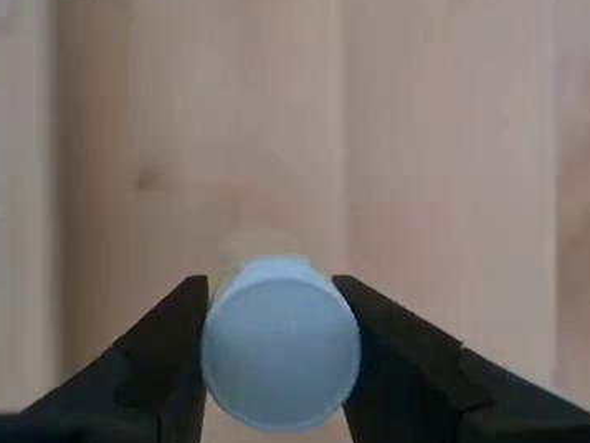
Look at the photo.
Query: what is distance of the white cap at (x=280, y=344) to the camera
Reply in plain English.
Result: Its depth is about 8.6 cm.
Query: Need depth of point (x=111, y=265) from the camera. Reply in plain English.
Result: Around 24.2 cm.
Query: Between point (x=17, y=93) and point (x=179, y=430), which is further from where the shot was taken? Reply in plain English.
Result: Looks like point (x=17, y=93).
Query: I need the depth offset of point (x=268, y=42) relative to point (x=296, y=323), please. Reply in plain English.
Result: 15.4 cm more distance.
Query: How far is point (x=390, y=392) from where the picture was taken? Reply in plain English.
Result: 7.9 cm.
